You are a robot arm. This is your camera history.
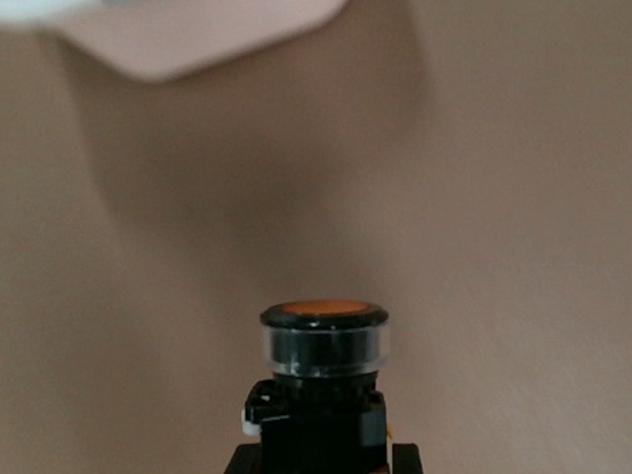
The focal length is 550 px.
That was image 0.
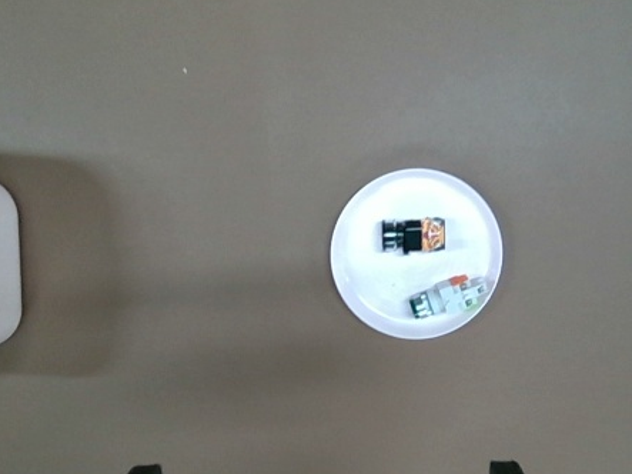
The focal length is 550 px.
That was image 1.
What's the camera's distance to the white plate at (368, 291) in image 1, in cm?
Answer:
61.4
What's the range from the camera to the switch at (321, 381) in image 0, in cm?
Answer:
13.7
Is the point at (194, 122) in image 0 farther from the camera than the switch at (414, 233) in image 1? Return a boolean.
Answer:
False
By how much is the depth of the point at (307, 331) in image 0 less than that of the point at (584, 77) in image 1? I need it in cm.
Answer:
43.3
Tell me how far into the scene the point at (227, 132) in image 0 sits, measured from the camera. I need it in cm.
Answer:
41.3
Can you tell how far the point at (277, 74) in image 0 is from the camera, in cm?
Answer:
41.2
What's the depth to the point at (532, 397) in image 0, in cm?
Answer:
34.6
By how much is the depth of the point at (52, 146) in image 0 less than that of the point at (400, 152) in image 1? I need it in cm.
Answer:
16.3
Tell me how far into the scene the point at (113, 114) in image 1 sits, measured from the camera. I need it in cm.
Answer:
64.2
